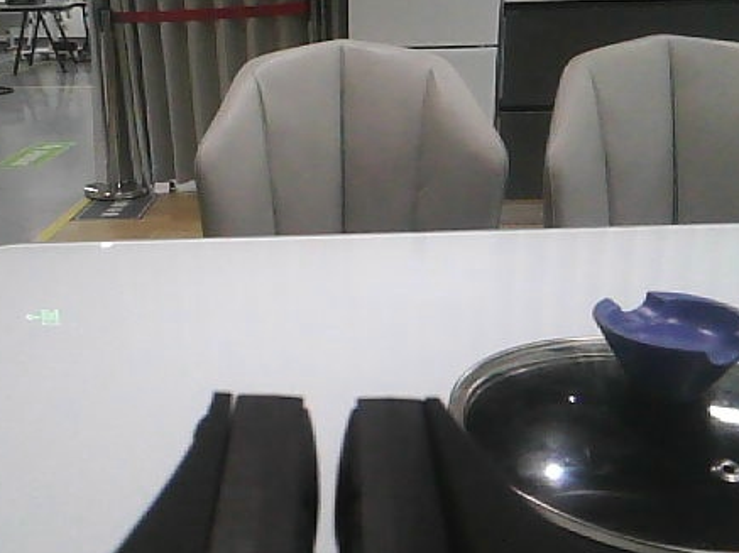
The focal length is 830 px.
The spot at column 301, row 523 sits 9.0 centimeters from the camera.
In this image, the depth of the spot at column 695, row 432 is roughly 33.1 centimeters.
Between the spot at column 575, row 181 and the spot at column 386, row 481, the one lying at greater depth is the spot at column 575, row 181.
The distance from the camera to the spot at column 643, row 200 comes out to 135.1 centimeters.
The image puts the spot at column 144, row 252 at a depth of 84.4 centimeters.
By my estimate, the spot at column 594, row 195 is 129.0 centimeters from the camera.
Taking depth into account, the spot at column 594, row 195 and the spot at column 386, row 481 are 125.0 centimeters apart.
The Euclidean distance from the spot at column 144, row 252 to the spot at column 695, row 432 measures 63.1 centimeters.
